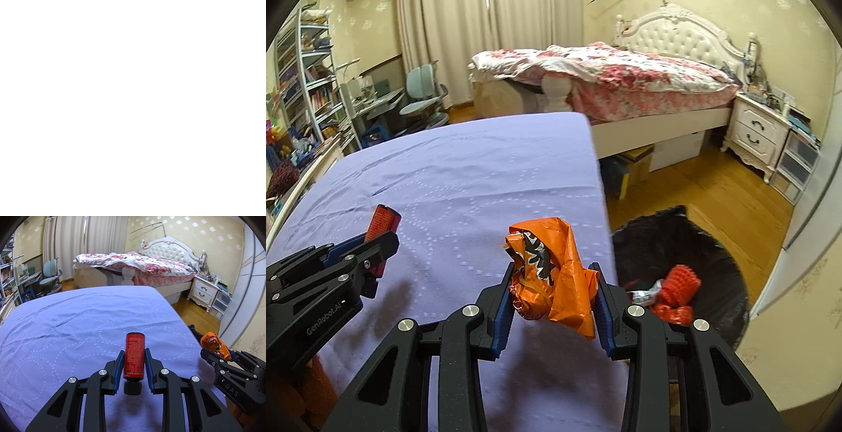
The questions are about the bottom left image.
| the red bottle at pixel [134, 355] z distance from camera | 10.5 centimetres |
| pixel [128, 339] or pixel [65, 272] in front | Pixel [128, 339] |
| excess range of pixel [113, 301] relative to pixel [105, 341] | 11.4 centimetres |
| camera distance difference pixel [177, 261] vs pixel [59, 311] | 161.1 centimetres |
